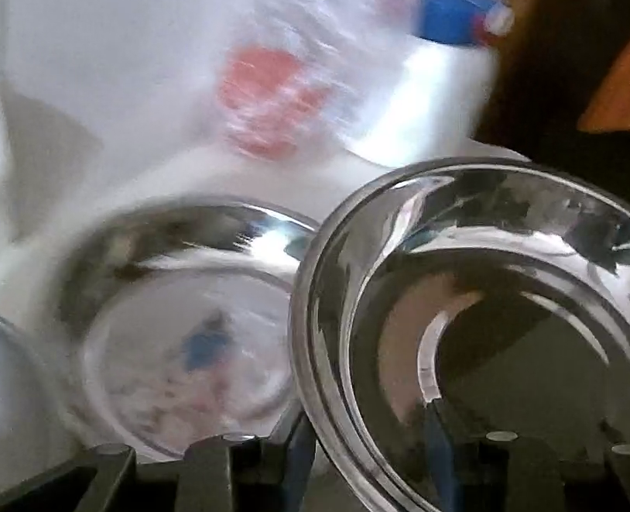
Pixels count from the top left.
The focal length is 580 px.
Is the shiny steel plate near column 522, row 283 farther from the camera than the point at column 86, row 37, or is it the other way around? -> The point at column 86, row 37 lies farther out.
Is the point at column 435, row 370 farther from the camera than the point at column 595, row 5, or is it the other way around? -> The point at column 595, row 5 lies farther out.
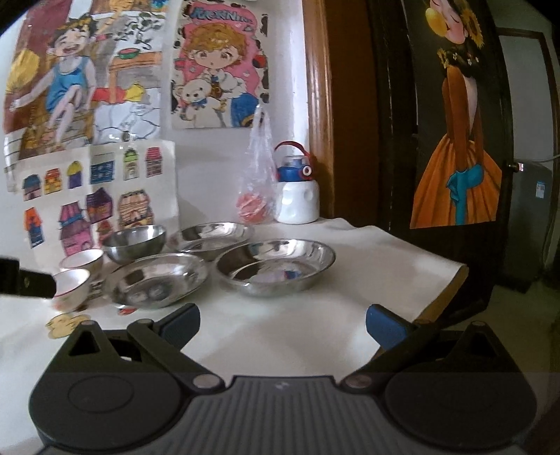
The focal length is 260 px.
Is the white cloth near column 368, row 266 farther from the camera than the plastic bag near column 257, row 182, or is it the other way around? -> The plastic bag lies farther out.
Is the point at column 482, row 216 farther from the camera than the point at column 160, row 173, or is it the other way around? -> The point at column 482, row 216 lies farther out.
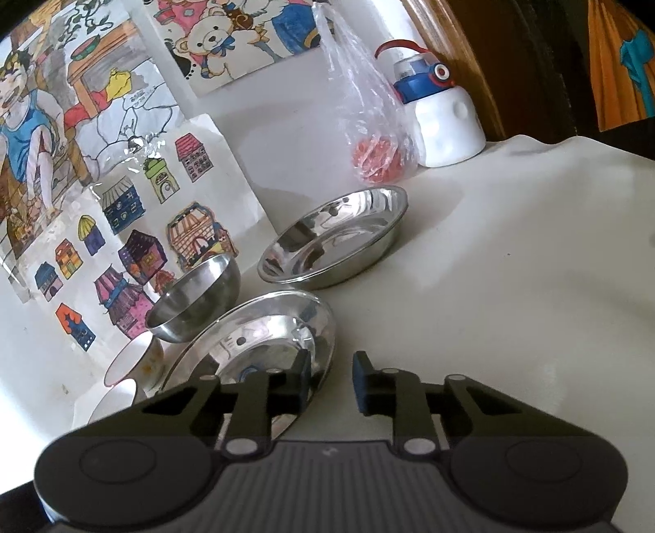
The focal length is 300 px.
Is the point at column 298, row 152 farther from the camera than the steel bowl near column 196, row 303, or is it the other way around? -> The point at column 298, row 152 lies farther out.
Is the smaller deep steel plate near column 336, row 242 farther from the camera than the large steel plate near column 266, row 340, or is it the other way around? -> The smaller deep steel plate lies farther out.
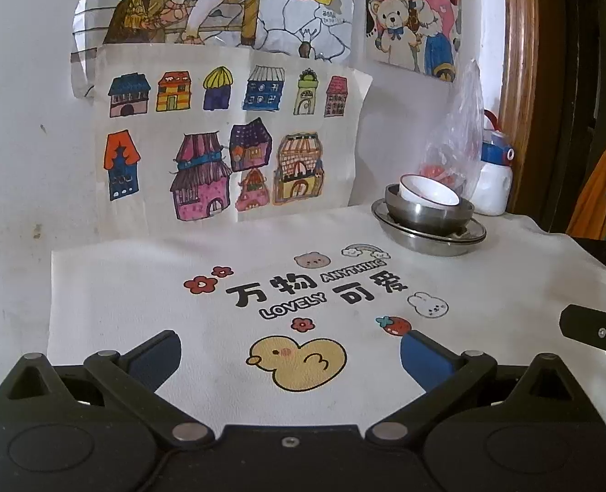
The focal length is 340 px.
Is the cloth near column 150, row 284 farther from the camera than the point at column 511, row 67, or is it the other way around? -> The point at column 511, row 67 lies farther out.
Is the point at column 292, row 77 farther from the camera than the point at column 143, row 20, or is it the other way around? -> The point at column 292, row 77 lies farther out.
